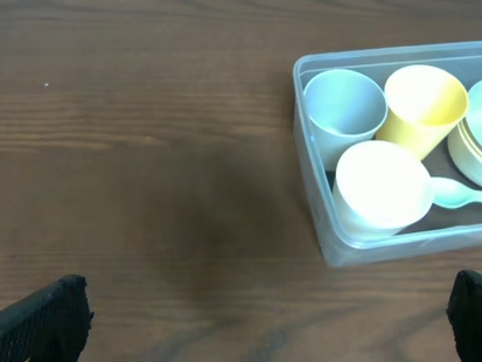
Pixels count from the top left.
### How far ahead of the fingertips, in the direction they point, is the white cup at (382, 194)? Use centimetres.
18.1 centimetres

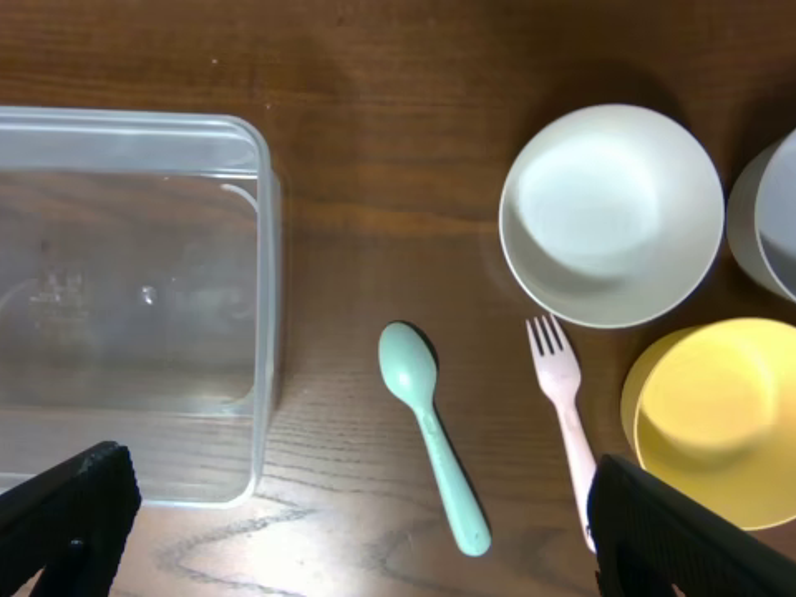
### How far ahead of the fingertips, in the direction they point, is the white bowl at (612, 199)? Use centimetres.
25.5 centimetres

